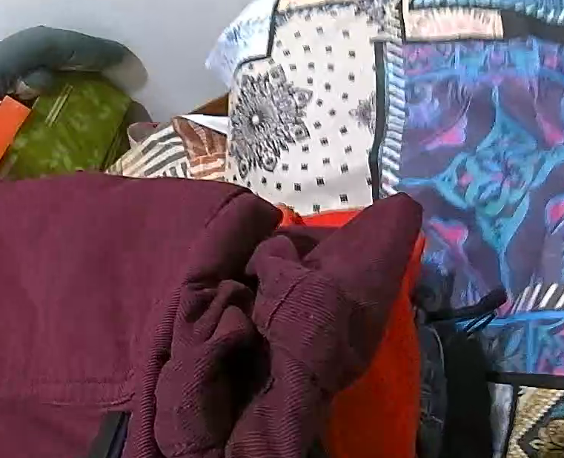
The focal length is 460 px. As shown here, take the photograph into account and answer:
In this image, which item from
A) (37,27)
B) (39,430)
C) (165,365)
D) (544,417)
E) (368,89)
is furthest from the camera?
(37,27)

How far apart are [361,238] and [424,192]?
0.617ft

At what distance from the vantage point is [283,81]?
1.222ft

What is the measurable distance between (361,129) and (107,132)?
1266mm

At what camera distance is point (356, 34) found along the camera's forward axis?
0.358 metres

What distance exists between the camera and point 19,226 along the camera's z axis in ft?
0.541

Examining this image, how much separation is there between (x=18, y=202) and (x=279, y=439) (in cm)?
15.6

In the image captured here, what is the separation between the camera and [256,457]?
0.242ft

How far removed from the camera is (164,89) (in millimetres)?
1526

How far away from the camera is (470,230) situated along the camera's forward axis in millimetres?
262

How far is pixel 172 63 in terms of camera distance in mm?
1420

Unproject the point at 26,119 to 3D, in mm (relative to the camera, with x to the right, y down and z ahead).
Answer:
(-723, -354, 1166)

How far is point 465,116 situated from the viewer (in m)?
0.294

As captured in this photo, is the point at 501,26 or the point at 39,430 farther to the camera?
the point at 501,26

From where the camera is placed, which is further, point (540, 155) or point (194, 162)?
point (194, 162)

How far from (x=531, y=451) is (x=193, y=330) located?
0.187 meters

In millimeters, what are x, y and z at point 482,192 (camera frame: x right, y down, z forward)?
(123, -27, 262)

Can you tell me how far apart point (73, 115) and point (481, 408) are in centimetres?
140.4

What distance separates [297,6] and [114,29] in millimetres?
1140

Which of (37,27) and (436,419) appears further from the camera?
(37,27)

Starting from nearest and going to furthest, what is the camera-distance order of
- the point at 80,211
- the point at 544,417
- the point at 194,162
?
the point at 80,211, the point at 544,417, the point at 194,162

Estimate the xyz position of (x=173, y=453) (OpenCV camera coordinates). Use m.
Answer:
(-0.020, 0.042, 0.076)

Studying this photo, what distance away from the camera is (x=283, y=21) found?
15.21 inches
